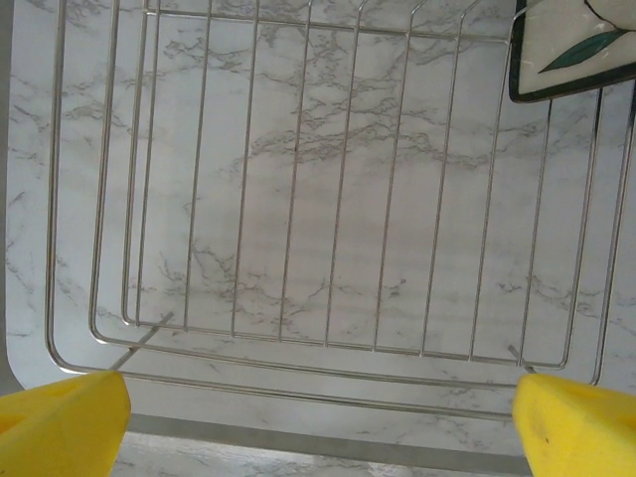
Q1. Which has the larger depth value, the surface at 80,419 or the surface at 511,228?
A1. the surface at 511,228

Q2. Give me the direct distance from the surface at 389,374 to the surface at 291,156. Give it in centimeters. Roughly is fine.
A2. 16 cm

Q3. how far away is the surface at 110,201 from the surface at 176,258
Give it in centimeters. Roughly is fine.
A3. 6 cm

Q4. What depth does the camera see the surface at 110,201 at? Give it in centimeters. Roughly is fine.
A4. 27 cm

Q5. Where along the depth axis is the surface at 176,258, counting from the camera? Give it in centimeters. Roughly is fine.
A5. 27 cm

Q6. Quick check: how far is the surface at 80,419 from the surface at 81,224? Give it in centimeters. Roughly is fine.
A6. 23 cm

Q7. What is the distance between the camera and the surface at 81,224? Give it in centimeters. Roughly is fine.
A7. 27 cm

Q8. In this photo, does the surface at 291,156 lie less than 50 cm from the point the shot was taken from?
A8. yes

